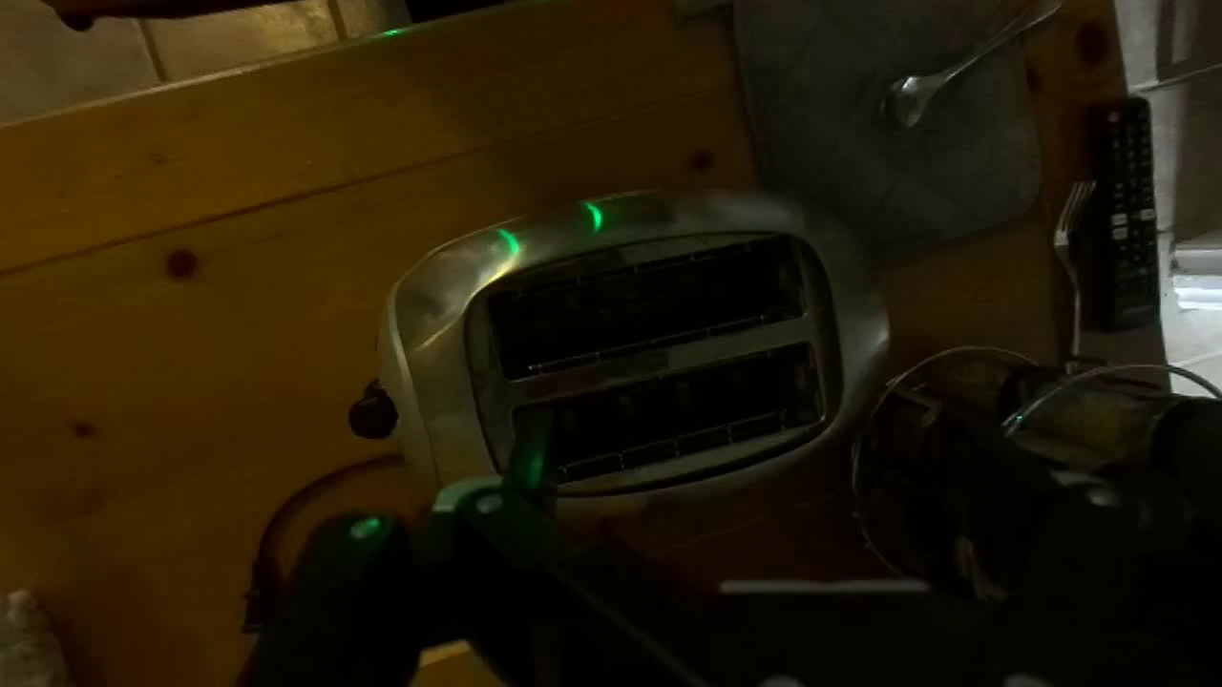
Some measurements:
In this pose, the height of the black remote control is 0.020 metres.
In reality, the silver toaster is 0.139 metres wide.
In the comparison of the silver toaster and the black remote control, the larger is the silver toaster.
